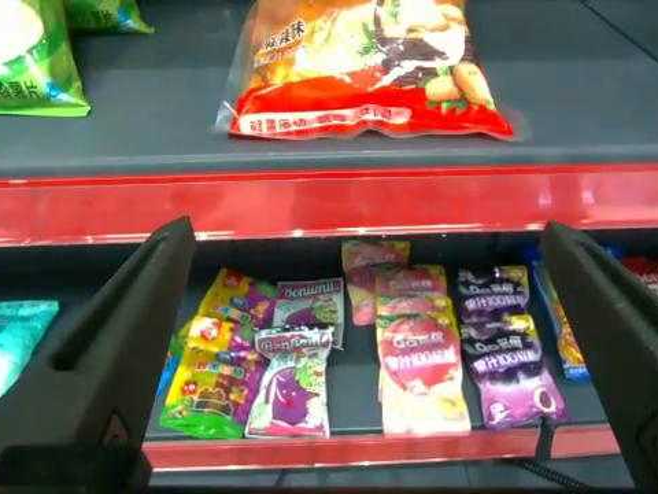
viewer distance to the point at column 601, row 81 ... 34.5 centimetres
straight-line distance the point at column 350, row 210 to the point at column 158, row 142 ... 12.8 centimetres
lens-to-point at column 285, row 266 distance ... 74.8 centimetres
